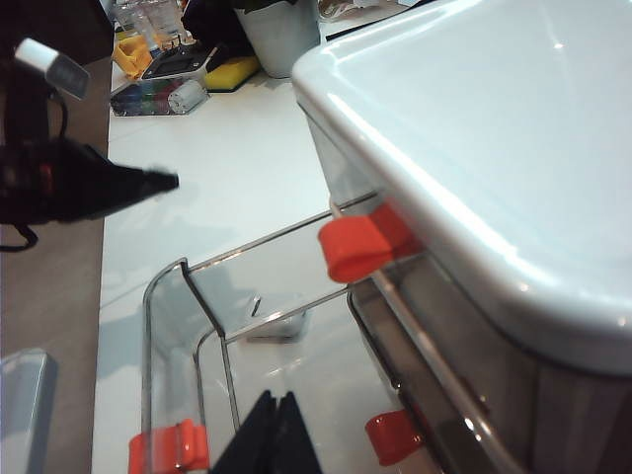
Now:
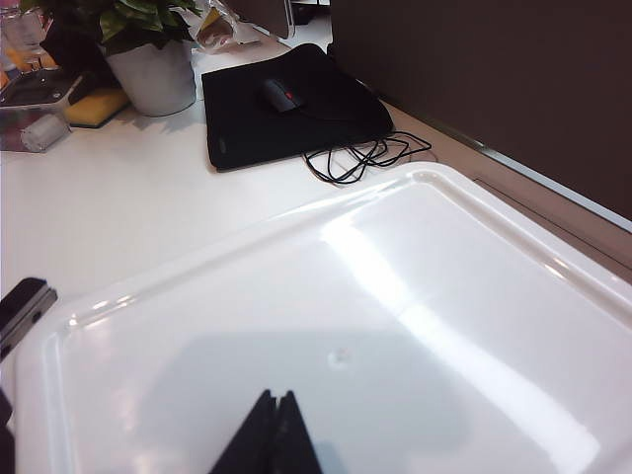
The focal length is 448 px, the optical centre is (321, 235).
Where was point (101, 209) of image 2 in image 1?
[242, 154]
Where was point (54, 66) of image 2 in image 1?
[192, 41]
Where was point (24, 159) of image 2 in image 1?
[170, 121]
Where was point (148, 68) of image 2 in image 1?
[280, 27]
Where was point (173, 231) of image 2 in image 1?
[311, 167]
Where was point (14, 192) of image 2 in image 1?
[165, 145]
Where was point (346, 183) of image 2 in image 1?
hidden
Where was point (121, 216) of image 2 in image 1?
[261, 158]
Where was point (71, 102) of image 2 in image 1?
[208, 70]
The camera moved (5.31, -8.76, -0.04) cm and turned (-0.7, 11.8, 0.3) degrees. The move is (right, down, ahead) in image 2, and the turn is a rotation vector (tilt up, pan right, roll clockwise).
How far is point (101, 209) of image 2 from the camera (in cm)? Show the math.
Match in image 1: (242, 154)
Lens distortion: small
Without the rotation = (242, 154) rotated by (0.7, -11.8, -0.3) degrees = (141, 144)
Disparity in y = 144 − 209 = -65 px
Pixels from centre = 144 − 235 = -91 px
Depth = (focal length × move down − pixels from centre × move ahead) / disparity = (448 × (-8.76) − (-91) × (-0.04)) / (-65) = (-3924.48 − 3.64) / (-65) = -3928.12 / (-65) = 60.4 cm
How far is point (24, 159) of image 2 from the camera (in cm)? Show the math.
Match in image 1: (170, 121)
Lens distortion: small
Without the rotation = (170, 121) rotated by (0.7, -11.8, -0.3) degrees = (56, 105)
Disparity in y = 105 − 159 = -54 px
Pixels from centre = 105 − 235 = -130 px
Depth = (focal length × move down − pixels from centre × move ahead) / disparity = (448 × (-8.76) − (-130) × (-0.04)) / (-54) = (-3924.48 − 5.2) / (-54) = -3929.68 / (-54) = 72.8 cm
